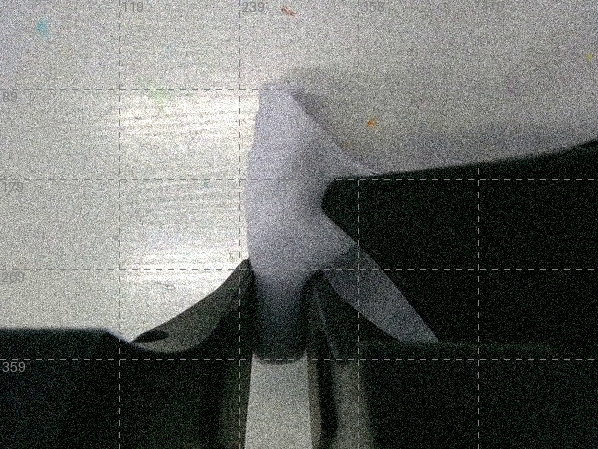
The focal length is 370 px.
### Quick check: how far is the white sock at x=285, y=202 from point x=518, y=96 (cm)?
10.8 cm.

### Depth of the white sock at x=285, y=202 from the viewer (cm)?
12.6 cm.

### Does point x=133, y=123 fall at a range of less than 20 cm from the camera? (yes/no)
Yes.

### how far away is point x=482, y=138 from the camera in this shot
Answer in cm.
15.3 cm.

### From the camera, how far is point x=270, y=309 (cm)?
13.6 cm.

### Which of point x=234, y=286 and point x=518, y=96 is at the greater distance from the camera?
Point x=518, y=96.

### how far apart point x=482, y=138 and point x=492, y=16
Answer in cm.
4.7 cm.

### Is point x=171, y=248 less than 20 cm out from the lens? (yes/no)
Yes.

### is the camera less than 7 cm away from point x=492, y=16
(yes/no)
No.

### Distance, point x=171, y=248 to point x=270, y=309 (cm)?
6.2 cm.

